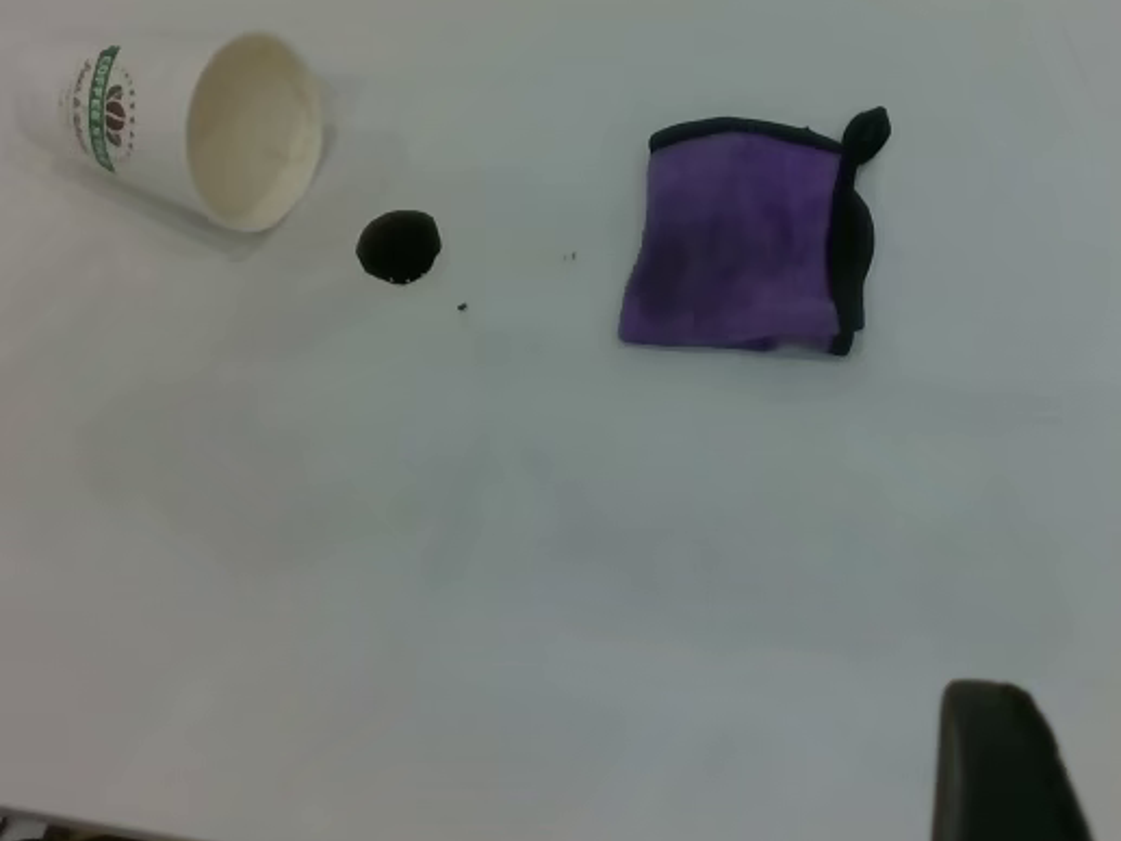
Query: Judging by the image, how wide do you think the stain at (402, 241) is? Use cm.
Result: Around 3.9 cm.
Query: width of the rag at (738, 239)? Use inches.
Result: Around 4.1 in.
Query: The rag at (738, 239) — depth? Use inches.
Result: Around 23.0 in.
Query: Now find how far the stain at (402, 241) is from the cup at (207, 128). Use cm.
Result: Around 9.7 cm.
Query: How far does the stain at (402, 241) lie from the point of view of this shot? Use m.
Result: Around 0.612 m.
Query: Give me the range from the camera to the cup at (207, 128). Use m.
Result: Around 0.594 m.
